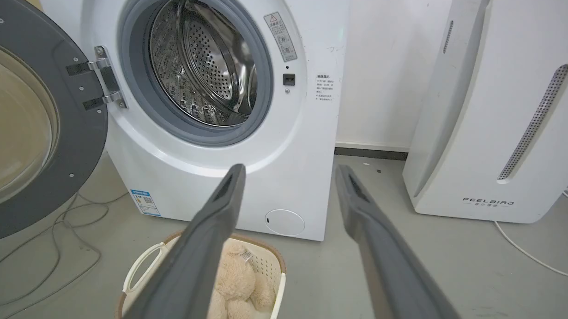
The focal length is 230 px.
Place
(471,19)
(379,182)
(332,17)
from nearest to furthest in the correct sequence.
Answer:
1. (332,17)
2. (471,19)
3. (379,182)

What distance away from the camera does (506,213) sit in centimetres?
66.4

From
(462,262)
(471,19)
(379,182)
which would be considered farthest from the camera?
(379,182)

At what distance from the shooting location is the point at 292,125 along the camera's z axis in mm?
480

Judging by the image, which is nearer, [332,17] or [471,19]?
[332,17]

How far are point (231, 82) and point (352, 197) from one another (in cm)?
85.0

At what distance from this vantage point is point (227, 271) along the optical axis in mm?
487

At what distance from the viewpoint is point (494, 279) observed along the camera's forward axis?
56.1 cm

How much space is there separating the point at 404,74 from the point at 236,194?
36.04 inches

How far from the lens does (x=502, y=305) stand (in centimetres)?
50.6

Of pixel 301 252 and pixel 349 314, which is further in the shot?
pixel 301 252

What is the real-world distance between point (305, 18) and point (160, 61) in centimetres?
57.0

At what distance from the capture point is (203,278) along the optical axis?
0.216 feet

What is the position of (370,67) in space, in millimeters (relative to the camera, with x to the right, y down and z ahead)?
(319, -342, 827)

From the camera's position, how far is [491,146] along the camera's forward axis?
551 mm

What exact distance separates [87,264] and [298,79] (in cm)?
78.8

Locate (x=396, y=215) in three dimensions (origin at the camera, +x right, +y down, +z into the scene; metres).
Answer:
(0.378, 0.188, 0.757)

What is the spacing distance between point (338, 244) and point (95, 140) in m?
0.681

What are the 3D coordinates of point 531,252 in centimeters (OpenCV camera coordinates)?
(70.9, 26.8, 60.9)

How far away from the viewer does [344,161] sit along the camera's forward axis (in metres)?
1.019

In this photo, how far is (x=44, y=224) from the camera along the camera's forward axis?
0.776m

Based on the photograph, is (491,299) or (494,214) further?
(494,214)

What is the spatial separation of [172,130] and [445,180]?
0.754 metres
